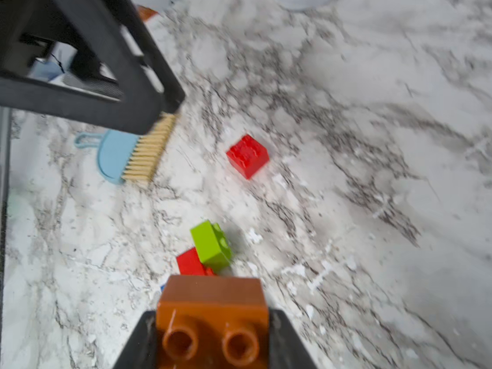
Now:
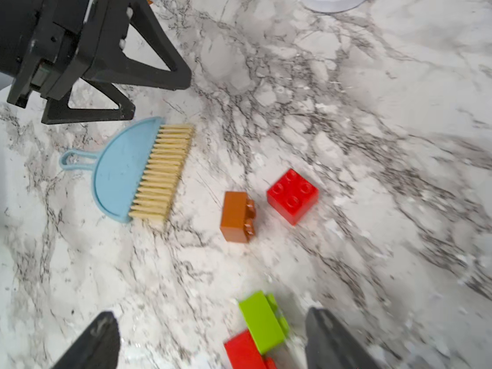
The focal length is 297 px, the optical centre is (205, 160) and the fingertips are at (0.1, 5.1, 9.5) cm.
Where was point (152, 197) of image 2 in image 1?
[140, 163]
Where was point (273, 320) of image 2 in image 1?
[215, 241]
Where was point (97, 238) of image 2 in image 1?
[97, 197]
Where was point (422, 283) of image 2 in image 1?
[343, 217]
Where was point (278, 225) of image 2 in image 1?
[236, 180]
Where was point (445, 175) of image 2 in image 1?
[376, 134]
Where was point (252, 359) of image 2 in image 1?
[194, 266]
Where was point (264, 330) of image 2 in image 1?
[206, 247]
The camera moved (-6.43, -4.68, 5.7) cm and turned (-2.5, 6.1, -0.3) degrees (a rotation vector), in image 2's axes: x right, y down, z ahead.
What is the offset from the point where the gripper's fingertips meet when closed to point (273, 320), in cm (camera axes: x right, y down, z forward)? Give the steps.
In image 1: (215, 241)
Lens distortion: small
With the camera's turn undone = (215, 241) rotated by (2.5, -6.1, 0.3) degrees = (183, 227)
Parallax in y = 227 - 320 = -93 px
Pixels from centre = 227 - 160 = 67 px
Depth = (focal length * move down - pixels from centre * move ahead) / parallax = (297 * (-4.68) - 67 * 5.7) / (-93) = (-1389.96 - 381.9) / (-93) = -1771.86 / (-93) = 19.1 cm
Right of the camera ≈ 4.4 cm
Down from the camera ≈ 9.7 cm
Offset = (right, down, depth) - fingertips = (4.4, 9.7, 19.1) - (0.1, 5.1, 9.5) = (4.3, 4.6, 9.6) cm
Between the fingers? no
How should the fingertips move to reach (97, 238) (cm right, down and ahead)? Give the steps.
In image 1: (97, 197)
Lens distortion: small
With the camera's turn undone = (97, 197) rotated by (2.5, -6.1, 0.3) degrees = (60, 185)
Parallax in y = 185 - 238 = -53 px
Pixels from centre = 185 - 160 = 25 px
Depth = (focal length * move down - pixels from centre * move ahead) / parallax = (297 * (-4.68) - 25 * 5.7) / (-53) = (-1389.96 - 142.5) / (-53) = -1532.46 / (-53) = 28.9 cm
Right of the camera ≈ -10.5 cm
Down from the camera ≈ 7.1 cm
Offset = (right, down, depth) - fingertips = (-10.5, 7.1, 28.9) - (0.1, 5.1, 9.5) = (-10.6, 2.0, 19.4) cm
Between the fingers? no
